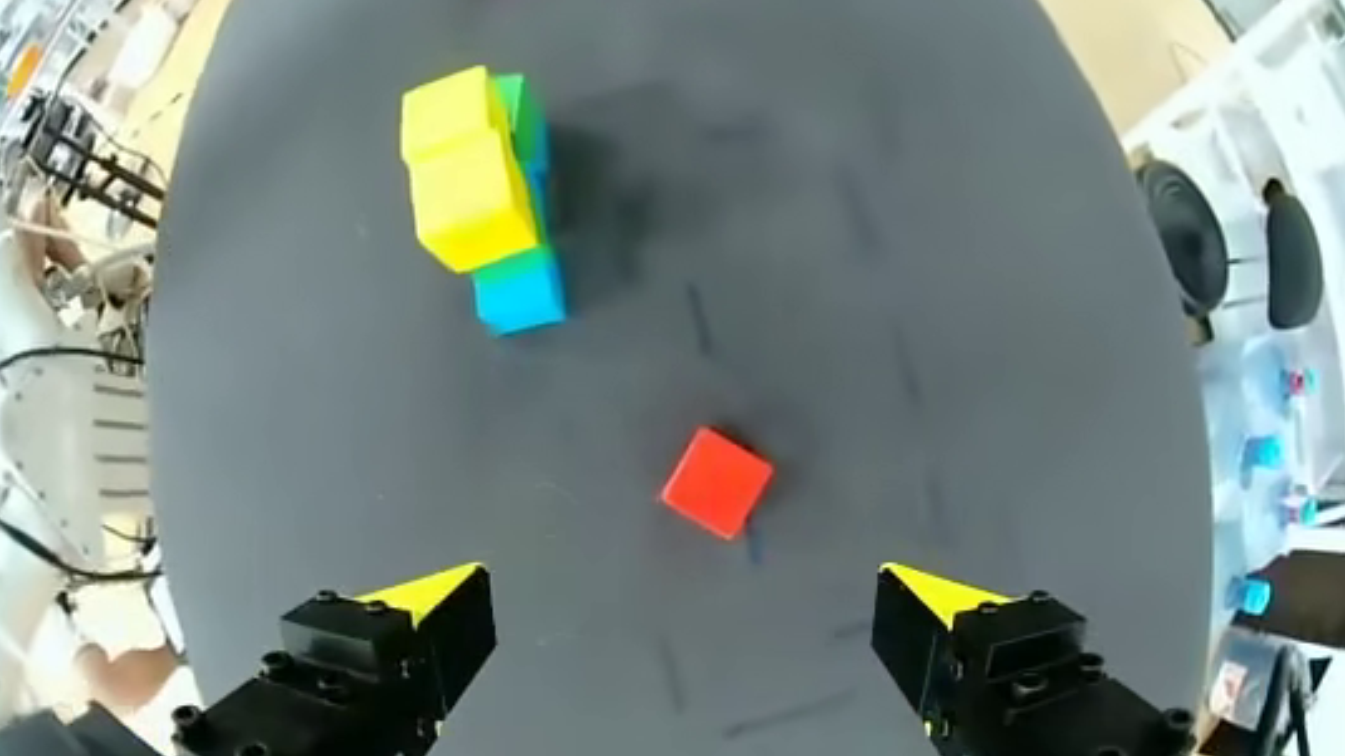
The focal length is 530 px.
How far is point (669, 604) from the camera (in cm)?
20.8
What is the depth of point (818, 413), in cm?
21.8
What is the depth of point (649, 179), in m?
0.230
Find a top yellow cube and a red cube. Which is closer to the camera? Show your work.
Top yellow cube: at (448, 109), depth: about 13.8 cm
Red cube: at (717, 486), depth: about 18.5 cm
Depths: 13.8 < 18.5
Closer: top yellow cube
